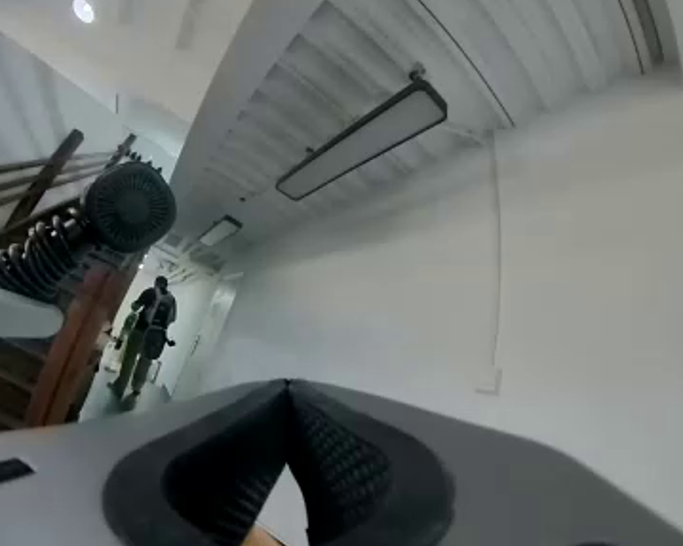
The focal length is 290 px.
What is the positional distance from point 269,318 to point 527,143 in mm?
2274

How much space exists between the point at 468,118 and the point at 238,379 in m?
2.629

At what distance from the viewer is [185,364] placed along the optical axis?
383.8 centimetres

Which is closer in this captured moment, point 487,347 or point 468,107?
point 487,347

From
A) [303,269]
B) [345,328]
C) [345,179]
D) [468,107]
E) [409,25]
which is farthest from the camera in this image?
[303,269]

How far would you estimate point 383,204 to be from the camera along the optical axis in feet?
6.493

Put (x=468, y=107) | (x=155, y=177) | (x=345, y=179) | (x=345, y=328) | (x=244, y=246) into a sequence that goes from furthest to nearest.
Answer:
(x=244, y=246) > (x=345, y=179) > (x=345, y=328) > (x=468, y=107) > (x=155, y=177)

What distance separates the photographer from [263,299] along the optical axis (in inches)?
109.71

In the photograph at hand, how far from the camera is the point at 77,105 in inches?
77.55

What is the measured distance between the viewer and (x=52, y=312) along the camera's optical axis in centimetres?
16.0

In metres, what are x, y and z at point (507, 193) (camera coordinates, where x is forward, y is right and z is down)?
(1.255, 0.787, -0.357)

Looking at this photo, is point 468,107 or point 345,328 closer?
point 468,107

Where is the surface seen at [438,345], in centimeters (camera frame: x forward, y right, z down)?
(122.6, 42.0, 31.2)

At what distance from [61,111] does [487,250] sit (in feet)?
12.625

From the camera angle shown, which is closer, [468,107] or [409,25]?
[409,25]

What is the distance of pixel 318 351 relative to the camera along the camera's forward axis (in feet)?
5.930

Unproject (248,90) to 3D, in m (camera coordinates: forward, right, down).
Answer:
(1.291, -0.476, -0.974)

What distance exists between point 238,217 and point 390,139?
2.420 m

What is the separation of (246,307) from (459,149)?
2520 millimetres

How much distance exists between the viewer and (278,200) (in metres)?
2.623

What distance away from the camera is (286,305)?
2390 millimetres

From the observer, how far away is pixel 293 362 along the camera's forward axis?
194.5 centimetres

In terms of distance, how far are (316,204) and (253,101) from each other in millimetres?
1112
